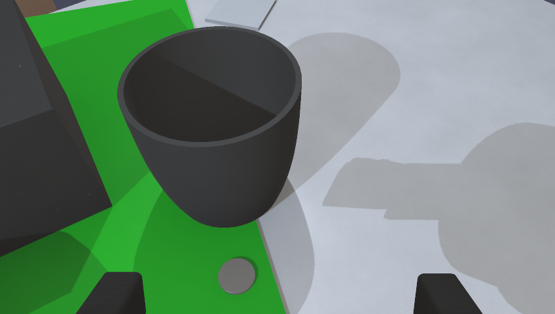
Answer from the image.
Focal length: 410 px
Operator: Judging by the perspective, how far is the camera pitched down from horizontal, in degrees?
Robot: Approx. 51°
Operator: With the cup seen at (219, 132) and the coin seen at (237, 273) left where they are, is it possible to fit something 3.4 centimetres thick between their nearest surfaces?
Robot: Nope
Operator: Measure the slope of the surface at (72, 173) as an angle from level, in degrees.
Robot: Approx. 90°
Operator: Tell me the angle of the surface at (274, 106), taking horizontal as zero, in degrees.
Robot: Approx. 85°
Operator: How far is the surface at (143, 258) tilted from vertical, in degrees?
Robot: Approx. 90°
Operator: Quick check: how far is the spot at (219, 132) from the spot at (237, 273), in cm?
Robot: Approx. 9.6 centimetres
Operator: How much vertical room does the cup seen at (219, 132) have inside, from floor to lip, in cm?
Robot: Approx. 8.0 centimetres
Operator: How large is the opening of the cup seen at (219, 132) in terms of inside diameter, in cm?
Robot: Approx. 8.1 centimetres
